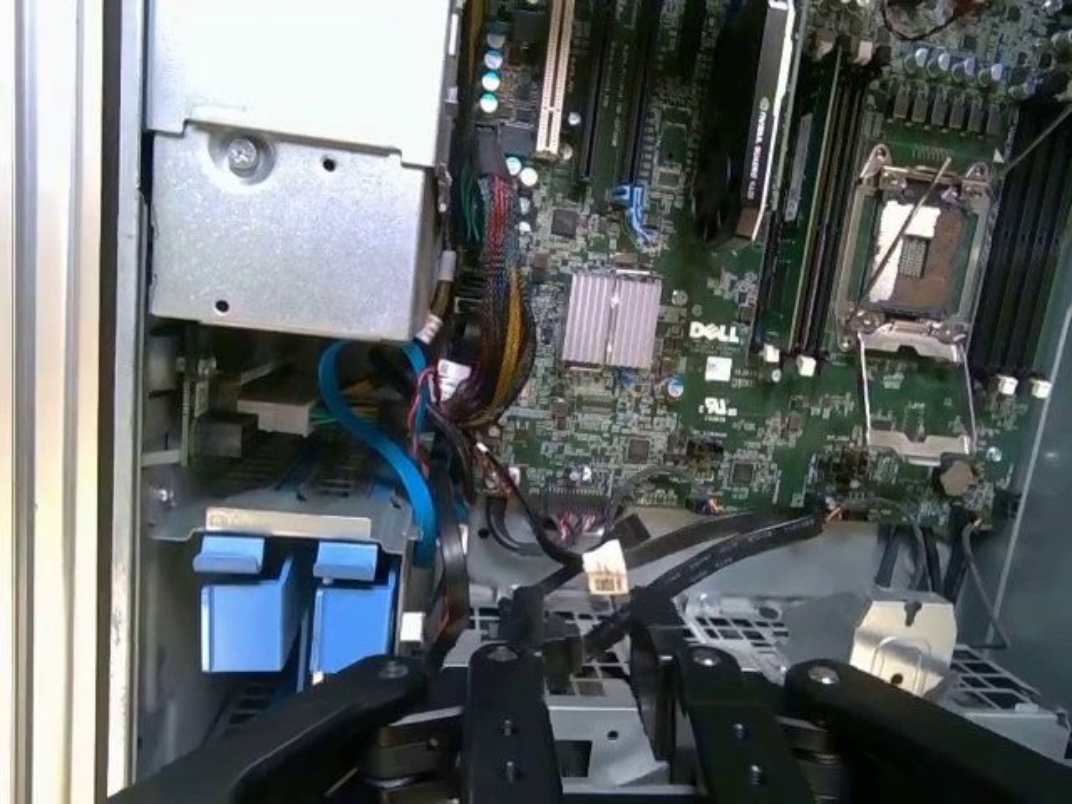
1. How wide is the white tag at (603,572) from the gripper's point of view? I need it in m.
About 0.013m.
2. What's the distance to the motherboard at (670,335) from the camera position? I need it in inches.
About 12.8in.
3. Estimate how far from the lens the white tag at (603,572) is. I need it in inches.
About 8.5in.
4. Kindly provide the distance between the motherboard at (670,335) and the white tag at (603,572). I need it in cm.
About 14.7cm.
